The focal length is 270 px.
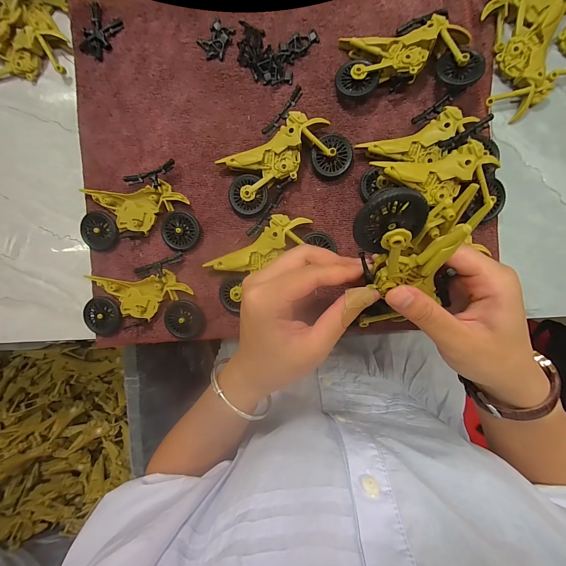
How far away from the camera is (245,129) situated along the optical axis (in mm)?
263

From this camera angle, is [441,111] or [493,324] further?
[441,111]

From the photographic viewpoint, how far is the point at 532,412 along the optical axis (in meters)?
0.18

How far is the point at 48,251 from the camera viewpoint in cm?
28.7

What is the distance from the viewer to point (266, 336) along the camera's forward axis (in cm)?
16.8

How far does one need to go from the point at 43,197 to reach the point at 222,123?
200 mm

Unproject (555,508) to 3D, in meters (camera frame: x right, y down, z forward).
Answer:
(0.179, 0.149, 0.180)

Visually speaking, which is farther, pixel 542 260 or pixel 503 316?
pixel 542 260

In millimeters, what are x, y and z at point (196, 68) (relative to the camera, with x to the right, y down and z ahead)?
(-83, -205, 261)

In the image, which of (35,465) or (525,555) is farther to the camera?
(35,465)

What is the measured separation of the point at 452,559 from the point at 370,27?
0.39 meters

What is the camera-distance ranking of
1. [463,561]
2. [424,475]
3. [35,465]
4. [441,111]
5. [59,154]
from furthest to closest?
1. [35,465]
2. [59,154]
3. [441,111]
4. [424,475]
5. [463,561]

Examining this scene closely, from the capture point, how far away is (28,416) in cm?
53.2

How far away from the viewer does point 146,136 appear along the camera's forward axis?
269 millimetres

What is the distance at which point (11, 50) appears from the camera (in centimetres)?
26.6

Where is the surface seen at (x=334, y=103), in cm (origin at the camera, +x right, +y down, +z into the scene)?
(4.8, -16.8, 25.5)

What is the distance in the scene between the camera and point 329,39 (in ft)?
0.83

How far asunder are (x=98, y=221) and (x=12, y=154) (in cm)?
12.2

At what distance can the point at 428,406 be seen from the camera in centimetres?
34.0

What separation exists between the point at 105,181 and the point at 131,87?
0.312 ft

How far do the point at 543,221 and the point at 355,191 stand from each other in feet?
0.58

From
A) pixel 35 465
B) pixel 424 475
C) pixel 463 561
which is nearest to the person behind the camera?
pixel 463 561

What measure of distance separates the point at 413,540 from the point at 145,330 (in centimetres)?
26.4
